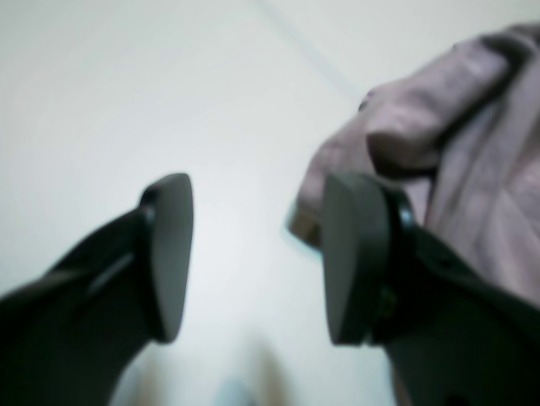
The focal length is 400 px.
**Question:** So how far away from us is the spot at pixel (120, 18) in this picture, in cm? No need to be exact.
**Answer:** About 26 centimeters.

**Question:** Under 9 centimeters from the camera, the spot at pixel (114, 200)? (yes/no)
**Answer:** No.

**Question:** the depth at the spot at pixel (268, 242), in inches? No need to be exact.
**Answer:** About 8 inches.

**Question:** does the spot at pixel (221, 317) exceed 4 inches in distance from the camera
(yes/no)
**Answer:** Yes.

